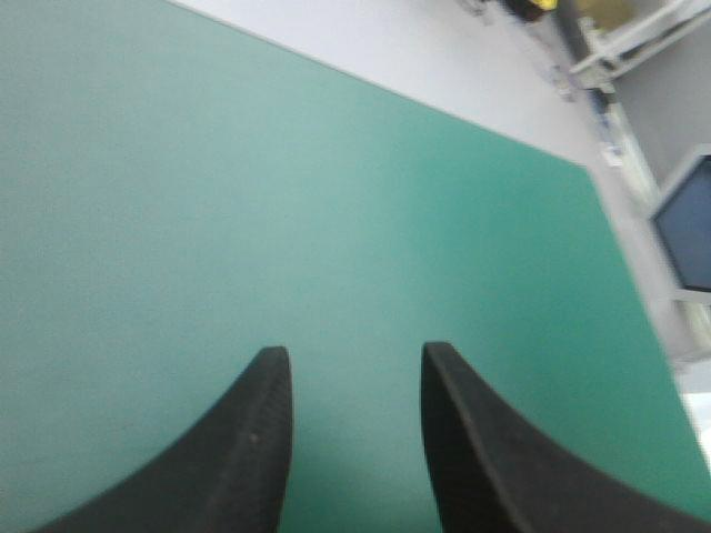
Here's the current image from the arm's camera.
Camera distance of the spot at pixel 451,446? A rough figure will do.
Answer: 0.09 meters
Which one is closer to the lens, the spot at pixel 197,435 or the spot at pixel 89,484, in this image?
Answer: The spot at pixel 197,435
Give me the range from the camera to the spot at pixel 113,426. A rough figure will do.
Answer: 0.26 meters
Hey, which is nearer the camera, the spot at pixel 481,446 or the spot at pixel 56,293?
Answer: The spot at pixel 481,446
